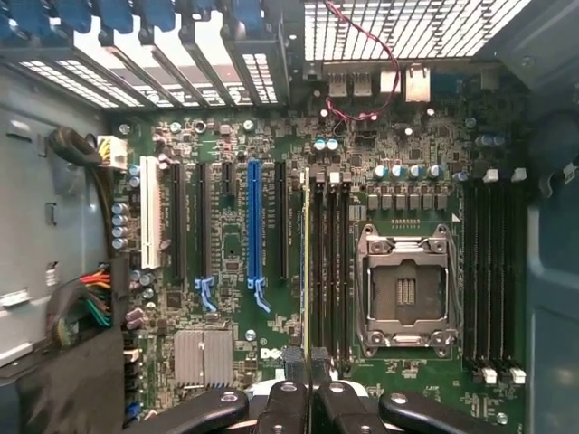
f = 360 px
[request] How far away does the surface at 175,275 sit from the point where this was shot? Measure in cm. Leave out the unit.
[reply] 27.4
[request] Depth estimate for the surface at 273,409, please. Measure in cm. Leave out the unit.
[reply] 8.6
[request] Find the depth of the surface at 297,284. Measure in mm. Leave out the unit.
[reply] 281
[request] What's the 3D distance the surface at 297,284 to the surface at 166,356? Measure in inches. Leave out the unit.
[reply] 4.8
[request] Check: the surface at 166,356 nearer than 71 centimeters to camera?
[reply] Yes.
